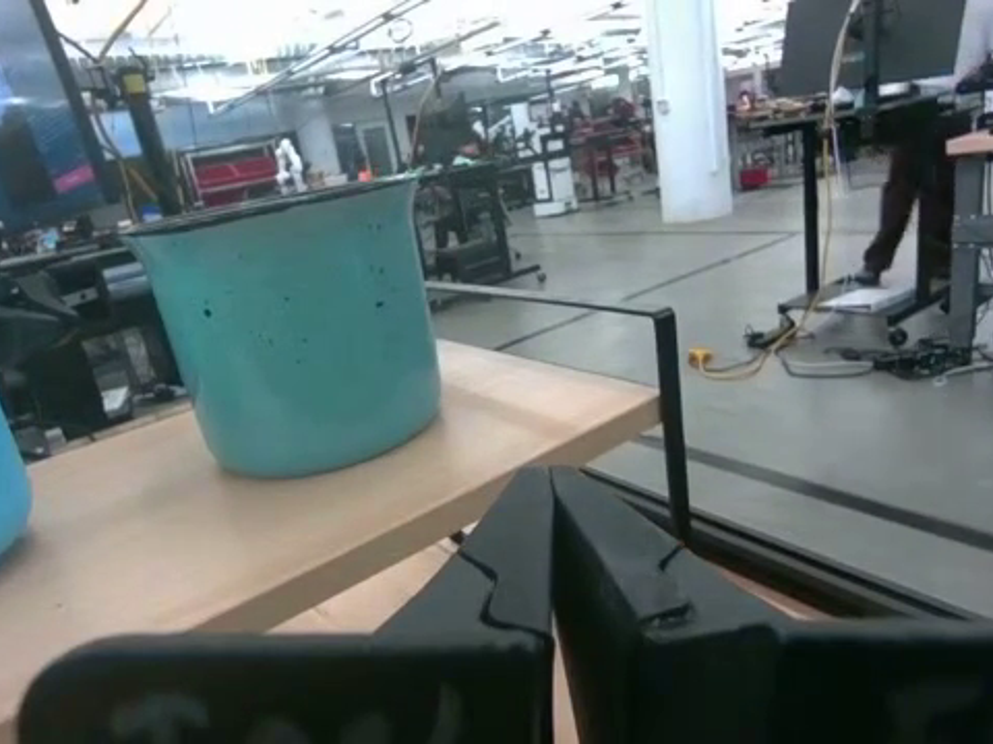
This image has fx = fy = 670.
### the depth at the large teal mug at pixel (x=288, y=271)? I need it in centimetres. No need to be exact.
22cm.

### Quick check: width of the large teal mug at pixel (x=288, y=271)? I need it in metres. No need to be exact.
0.09m.

